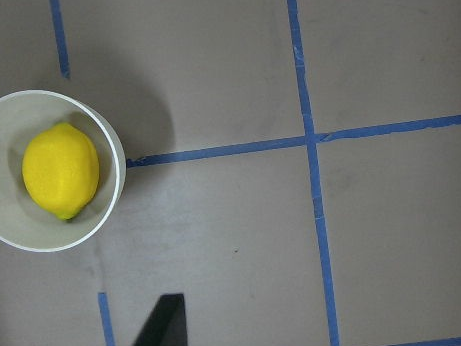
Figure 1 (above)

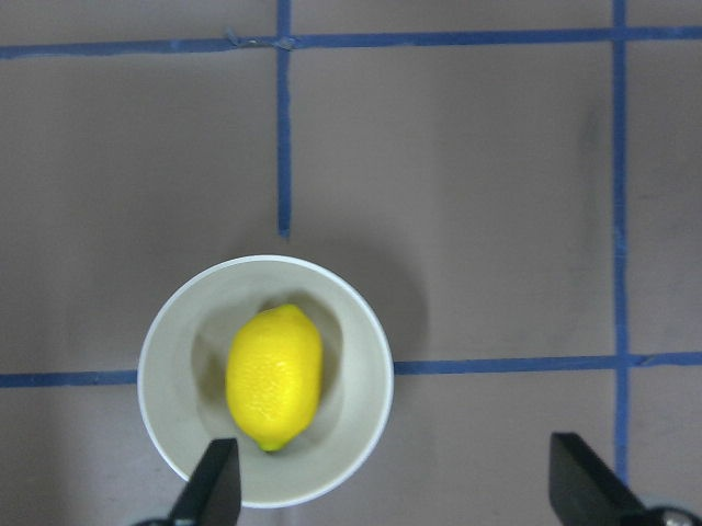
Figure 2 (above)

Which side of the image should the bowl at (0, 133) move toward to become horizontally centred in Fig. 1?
Right
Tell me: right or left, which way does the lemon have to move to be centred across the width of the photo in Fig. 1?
Right
